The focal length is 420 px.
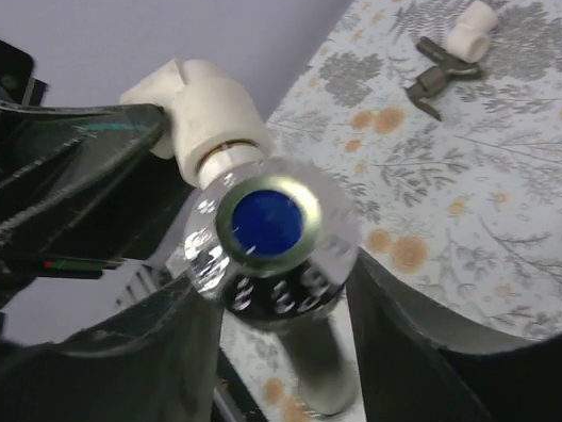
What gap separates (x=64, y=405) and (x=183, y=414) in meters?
0.044

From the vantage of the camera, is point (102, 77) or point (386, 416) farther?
point (102, 77)

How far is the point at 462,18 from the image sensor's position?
0.459 metres

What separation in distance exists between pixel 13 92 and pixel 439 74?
0.408 m

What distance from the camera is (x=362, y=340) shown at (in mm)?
118

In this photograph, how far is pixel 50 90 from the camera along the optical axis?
554 mm

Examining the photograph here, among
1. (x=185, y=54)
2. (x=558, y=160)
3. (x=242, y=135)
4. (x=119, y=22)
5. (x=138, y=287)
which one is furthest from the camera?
(x=138, y=287)

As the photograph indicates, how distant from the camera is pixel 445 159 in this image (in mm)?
441

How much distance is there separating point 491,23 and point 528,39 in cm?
4.3

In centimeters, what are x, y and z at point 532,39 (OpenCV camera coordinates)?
(26.9, -18.2, 43.2)

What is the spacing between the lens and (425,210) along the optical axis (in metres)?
0.432

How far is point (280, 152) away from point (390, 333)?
1.789ft

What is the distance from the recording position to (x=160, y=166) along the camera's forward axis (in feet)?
0.666

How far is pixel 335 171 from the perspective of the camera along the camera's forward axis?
1.756 ft

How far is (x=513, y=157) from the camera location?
0.395 meters

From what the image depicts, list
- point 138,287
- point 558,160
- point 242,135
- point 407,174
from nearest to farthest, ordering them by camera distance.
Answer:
point 242,135 → point 558,160 → point 407,174 → point 138,287

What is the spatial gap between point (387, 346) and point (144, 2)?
0.612 m

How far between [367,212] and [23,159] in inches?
14.41

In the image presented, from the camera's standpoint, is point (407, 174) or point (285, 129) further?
point (285, 129)

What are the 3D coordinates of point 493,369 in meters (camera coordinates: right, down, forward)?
(0.023, 0.017, 0.045)

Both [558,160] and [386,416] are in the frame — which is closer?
[386,416]

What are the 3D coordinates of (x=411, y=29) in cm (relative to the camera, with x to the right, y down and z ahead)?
(17.7, -24.6, 55.5)

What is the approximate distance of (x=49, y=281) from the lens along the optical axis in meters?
0.664
